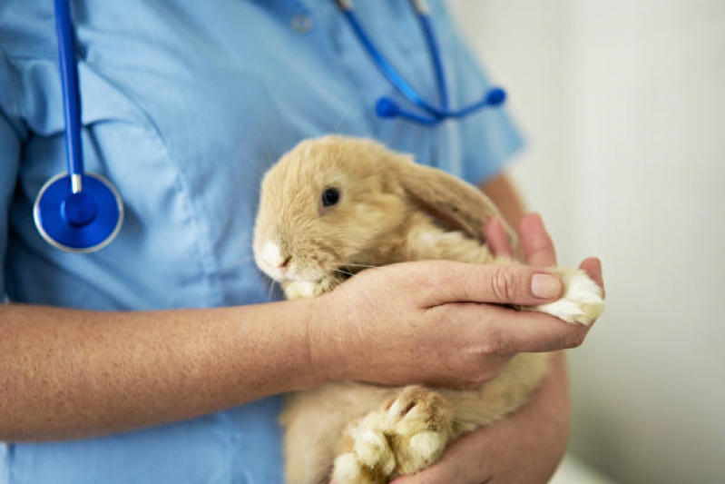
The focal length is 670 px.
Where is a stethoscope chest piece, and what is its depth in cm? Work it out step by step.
Pixel: (78, 212)
Opposite edges: (33, 211), (122, 215)
Span in the image = √((122 − 33)² + (215 − 211)²) = 89 px
Physical span ≈ 4.5 cm
Depth = focal length × physical span ÷ span in the image = 670 × 4.5 ÷ 89 = 33.9 cm
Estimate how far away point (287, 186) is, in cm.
35.9
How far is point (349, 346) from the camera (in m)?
0.35
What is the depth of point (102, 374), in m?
0.33
